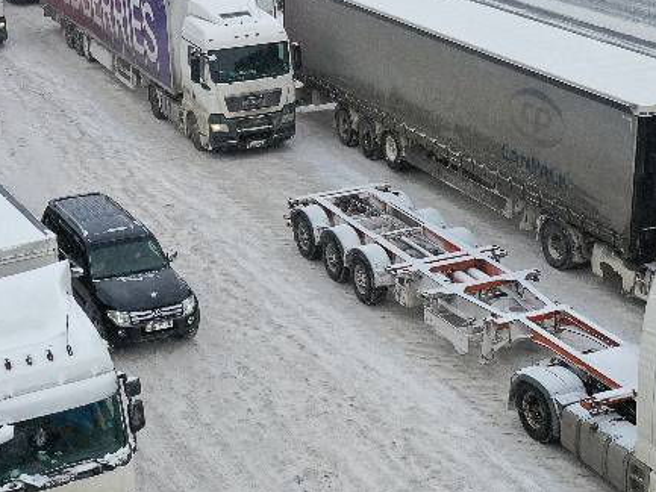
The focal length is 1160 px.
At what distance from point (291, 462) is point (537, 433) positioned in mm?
3184

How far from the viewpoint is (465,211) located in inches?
907

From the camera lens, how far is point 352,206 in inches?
844

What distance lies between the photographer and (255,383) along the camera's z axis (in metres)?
16.7

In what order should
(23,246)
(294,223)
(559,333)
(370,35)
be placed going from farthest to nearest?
1. (370,35)
2. (294,223)
3. (559,333)
4. (23,246)

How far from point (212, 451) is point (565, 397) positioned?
455 centimetres

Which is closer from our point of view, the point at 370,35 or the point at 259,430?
the point at 259,430

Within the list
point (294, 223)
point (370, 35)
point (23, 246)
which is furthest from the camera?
point (370, 35)

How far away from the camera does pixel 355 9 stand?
25.2m

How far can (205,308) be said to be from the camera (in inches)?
747

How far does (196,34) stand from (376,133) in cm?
447

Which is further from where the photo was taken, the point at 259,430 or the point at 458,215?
the point at 458,215

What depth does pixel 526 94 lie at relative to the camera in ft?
64.9

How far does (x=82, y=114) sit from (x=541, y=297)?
51.2 ft

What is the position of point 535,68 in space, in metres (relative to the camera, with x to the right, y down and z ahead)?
(3.56, -3.04, 19.58)

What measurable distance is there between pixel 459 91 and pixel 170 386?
8429 millimetres

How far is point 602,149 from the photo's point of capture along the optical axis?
18.2m

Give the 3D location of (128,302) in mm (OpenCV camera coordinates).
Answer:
(-2956, 821, 17450)

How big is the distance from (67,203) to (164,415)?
5231mm

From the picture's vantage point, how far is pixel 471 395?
1628cm

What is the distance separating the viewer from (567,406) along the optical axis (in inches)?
572

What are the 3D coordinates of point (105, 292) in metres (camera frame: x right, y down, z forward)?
(-3.34, 0.70, 17.70)

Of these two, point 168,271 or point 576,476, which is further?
point 168,271
